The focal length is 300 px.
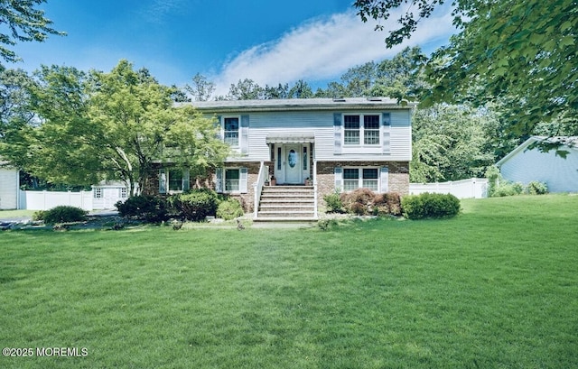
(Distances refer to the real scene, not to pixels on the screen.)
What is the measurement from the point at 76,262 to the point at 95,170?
753 centimetres

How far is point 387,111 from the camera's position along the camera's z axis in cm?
1536

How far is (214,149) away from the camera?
13242mm

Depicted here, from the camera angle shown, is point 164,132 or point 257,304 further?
point 164,132

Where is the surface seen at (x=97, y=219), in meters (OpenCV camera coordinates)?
(-8.69, 1.60, 13.47)

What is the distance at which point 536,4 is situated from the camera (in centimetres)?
261

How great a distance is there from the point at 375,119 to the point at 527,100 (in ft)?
38.7

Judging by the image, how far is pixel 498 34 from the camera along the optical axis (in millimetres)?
2947

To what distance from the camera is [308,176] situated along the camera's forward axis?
16375mm

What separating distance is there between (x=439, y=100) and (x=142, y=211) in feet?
40.7

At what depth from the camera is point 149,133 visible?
11.7 meters

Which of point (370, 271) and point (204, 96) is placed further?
point (204, 96)

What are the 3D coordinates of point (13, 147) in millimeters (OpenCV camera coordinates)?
(-10388, -1394, 11195)

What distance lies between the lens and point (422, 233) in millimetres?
9008

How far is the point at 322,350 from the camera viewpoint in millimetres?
3041

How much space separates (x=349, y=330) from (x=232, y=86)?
143 ft

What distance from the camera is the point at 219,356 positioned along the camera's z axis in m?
2.93

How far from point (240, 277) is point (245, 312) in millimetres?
1465

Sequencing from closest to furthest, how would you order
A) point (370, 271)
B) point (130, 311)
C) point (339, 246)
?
point (130, 311) → point (370, 271) → point (339, 246)

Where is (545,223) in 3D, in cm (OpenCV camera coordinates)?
(838, 127, 970)

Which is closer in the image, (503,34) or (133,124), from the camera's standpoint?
(503,34)

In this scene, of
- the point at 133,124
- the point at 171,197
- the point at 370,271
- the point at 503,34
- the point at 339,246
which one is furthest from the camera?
the point at 171,197

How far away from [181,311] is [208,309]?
1.10 feet
